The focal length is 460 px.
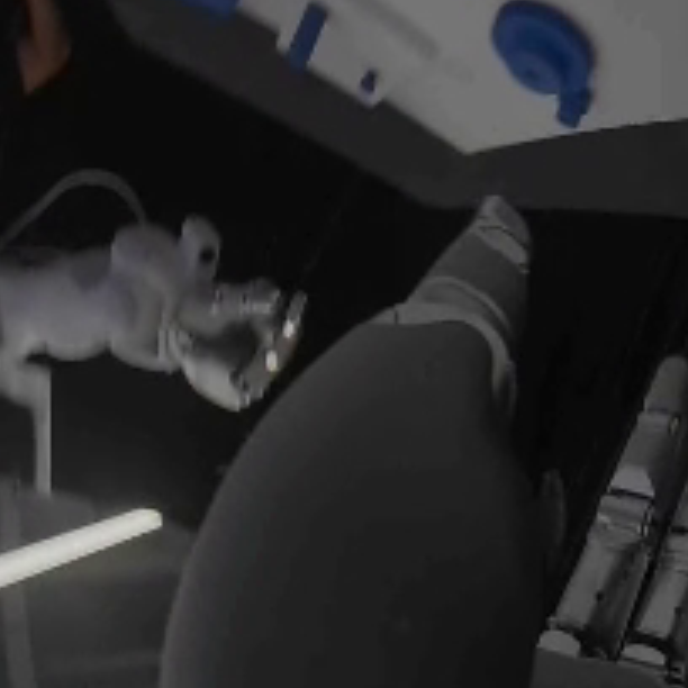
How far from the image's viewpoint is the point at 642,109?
0.745 ft

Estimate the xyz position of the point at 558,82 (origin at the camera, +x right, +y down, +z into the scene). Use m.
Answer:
(0.111, -0.122, 0.227)

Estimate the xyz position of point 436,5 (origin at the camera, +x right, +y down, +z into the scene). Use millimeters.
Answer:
(46, -172, 264)

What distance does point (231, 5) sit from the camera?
354mm

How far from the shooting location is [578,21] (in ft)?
0.653

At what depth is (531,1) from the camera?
206 millimetres

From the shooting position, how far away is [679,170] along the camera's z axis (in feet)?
0.847

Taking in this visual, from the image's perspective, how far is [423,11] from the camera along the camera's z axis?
280 mm

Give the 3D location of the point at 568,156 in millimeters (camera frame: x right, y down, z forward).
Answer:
(186, -136, 359)

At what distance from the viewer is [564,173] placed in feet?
1.296

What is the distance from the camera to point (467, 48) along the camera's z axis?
29.4cm

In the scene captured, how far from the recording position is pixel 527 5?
0.207 meters
